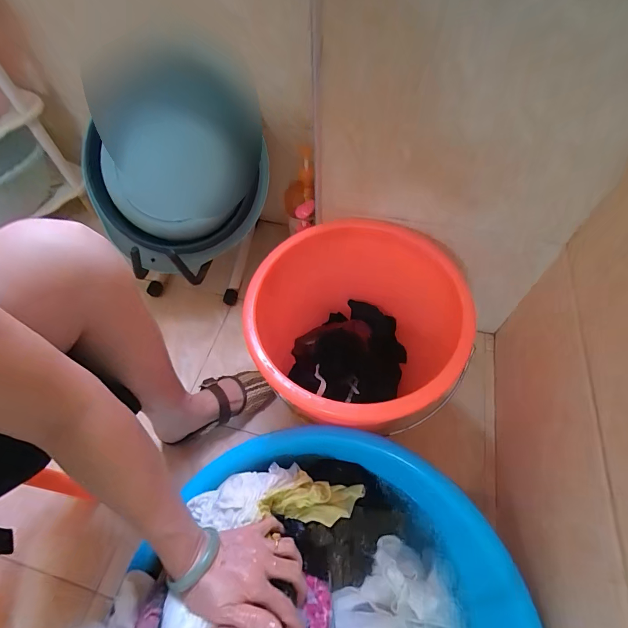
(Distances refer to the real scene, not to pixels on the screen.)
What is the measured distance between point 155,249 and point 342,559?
64.5 centimetres

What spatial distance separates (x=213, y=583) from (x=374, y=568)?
0.23 m

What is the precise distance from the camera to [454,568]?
0.50 meters

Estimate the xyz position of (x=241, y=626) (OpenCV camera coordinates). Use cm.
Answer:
(-7.4, 31.9, 35.7)

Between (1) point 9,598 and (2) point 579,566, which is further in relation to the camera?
(1) point 9,598

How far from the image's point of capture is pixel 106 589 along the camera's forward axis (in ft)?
1.86

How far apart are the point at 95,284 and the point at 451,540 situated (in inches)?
22.35

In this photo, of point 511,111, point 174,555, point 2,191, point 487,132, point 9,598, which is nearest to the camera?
point 174,555

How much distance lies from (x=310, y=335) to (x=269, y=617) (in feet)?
1.42

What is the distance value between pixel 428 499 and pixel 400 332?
0.970 ft

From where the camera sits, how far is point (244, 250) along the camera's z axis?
1049mm

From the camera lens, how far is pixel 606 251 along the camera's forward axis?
482mm

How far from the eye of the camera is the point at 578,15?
376 mm

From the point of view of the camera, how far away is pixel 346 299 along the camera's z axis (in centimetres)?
65.6

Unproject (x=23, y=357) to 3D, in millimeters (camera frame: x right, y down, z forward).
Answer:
(-201, 30, 242)

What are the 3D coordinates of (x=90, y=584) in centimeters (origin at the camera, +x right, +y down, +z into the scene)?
(-36.7, 44.3, 57.2)

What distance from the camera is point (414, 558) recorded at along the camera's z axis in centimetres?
50.6

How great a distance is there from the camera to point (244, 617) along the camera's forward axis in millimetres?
358

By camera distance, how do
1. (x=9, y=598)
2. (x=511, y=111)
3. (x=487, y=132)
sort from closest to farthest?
(x=511, y=111) < (x=487, y=132) < (x=9, y=598)

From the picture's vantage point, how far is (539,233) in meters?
0.55

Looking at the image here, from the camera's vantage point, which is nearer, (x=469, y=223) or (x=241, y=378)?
(x=469, y=223)

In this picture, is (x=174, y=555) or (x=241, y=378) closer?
(x=174, y=555)

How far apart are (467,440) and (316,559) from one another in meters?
0.36
